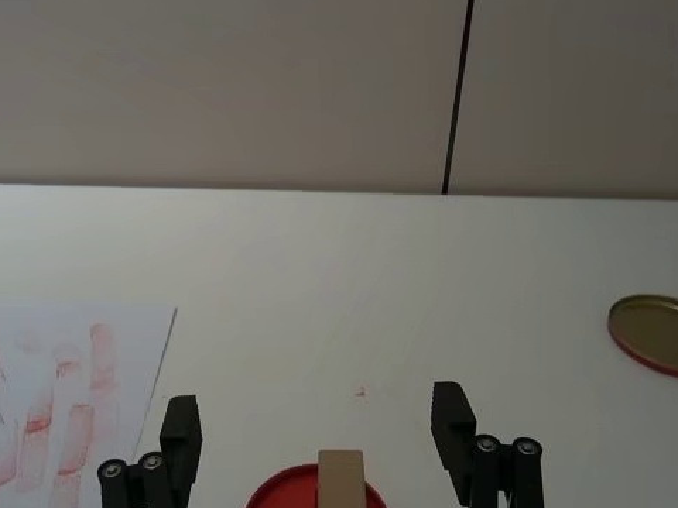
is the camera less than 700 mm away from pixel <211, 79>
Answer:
yes
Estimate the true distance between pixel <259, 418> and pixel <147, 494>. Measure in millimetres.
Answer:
146 mm
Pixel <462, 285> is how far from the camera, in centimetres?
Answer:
35.9 cm
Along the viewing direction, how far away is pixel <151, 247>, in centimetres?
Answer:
37.9 cm
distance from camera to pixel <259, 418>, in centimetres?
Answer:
28.1 cm
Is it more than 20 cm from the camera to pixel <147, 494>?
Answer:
no
